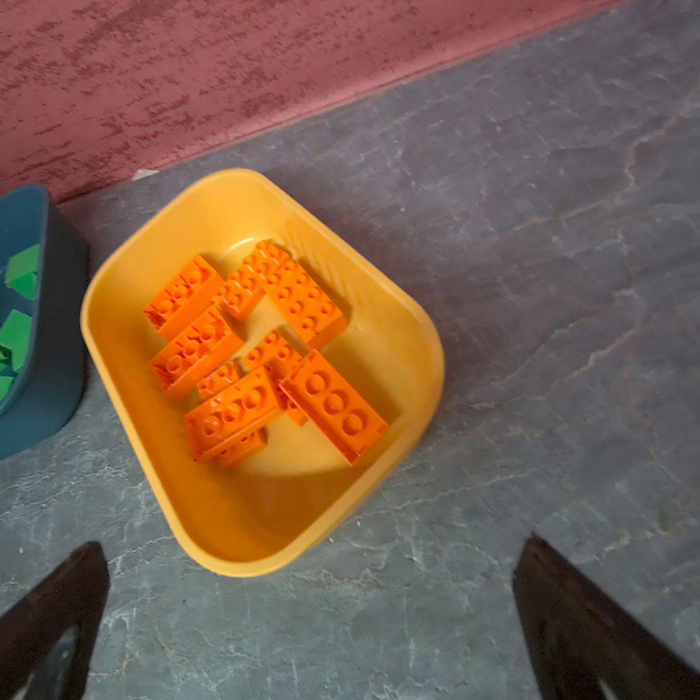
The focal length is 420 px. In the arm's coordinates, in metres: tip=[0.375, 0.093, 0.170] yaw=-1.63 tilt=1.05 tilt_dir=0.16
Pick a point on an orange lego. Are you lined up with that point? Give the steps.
Orange lego: pixel (315, 387)
Going straight down, the gripper lands at: (408, 582)
Error right in the picture ≈ -0.040 m
Error up in the picture ≈ 0.100 m
Picture right, in the arm's axes = (cos(yaw), sin(yaw)) = (cos(-1.63), sin(-1.63)) = (-0.059, -0.998)
Picture up, in the arm's axes = (-sin(yaw), cos(yaw)) = (0.998, -0.059)
Move = error right · picture right + error up · picture up = -0.040 · (-0.059, -0.998) + 0.100 · (0.998, -0.059) = (0.102, 0.034) m
Goal = tip + move = (0.375, 0.093) + (0.102, 0.034) = (0.477, 0.127) m
Length of the move = √(0.102² + 0.034²) = 0.108 m
Lined up (within 0.02 m)? 0.108 ≥ 0.02, so no
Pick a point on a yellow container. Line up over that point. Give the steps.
Yellow container: pixel (248, 516)
Going straight down, the gripper lands at: (408, 582)
Error right in the picture ≈ -0.091 m
Error up in the picture ≈ 0.035 m
Picture right, in the arm's axes = (cos(yaw), sin(yaw)) = (cos(-1.63), sin(-1.63)) = (-0.059, -0.998)
Picture up, in the arm's axes = (-sin(yaw), cos(yaw)) = (0.998, -0.059)
Move = error right · picture right + error up · picture up = -0.091 · (-0.059, -0.998) + 0.035 · (0.998, -0.059) = (0.040, 0.089) m
Goal = tip + move = (0.375, 0.093) + (0.040, 0.089) = (0.415, 0.182) m
Length of the move = √(0.040² + 0.089²) = 0.098 m
Lined up to begin with (within 0.02 m)? 0.098 ≥ 0.02, so no
